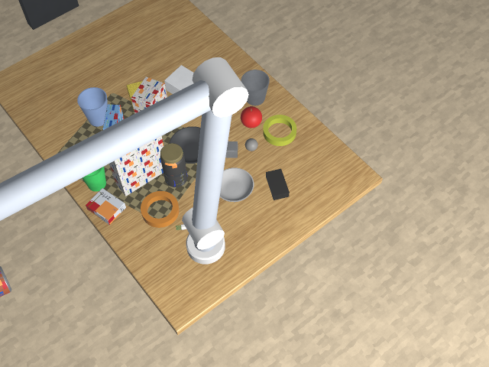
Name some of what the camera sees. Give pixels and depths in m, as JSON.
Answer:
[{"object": "bowl", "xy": [236, 184], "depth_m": 2.004}]

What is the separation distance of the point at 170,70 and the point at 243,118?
0.350 m

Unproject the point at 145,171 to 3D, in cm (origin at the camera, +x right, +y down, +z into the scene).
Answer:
(-29.1, -3.5, 196.7)

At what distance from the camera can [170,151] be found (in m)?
1.904

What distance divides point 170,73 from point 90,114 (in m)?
0.331

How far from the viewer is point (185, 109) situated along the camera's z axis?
132.1 centimetres

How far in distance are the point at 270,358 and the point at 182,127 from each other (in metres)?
1.012

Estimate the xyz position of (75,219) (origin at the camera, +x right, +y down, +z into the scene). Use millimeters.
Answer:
(-739, 158, 2916)

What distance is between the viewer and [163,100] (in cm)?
132.7

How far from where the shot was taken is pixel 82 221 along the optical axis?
2911 mm

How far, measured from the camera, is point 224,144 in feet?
4.853

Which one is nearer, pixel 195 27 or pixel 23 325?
pixel 195 27

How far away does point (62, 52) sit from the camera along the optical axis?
7.558 ft

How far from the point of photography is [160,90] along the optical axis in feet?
6.566

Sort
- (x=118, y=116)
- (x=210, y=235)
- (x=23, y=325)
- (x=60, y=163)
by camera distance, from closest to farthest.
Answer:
(x=60, y=163)
(x=210, y=235)
(x=118, y=116)
(x=23, y=325)

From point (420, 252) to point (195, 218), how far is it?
1402 millimetres

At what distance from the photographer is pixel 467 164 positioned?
3041mm

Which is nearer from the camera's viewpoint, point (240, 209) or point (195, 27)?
point (240, 209)
